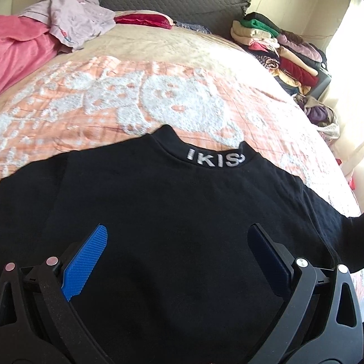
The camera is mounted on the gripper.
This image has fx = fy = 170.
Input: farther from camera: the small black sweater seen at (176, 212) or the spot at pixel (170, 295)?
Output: the small black sweater seen at (176, 212)
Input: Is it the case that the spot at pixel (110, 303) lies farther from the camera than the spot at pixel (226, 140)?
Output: no
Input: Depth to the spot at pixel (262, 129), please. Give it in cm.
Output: 34.2 centimetres
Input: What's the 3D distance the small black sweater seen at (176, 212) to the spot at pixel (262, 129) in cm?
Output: 29.1 centimetres
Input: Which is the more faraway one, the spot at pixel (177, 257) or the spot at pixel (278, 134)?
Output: the spot at pixel (278, 134)
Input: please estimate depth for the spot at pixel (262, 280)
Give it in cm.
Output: 15.5 centimetres
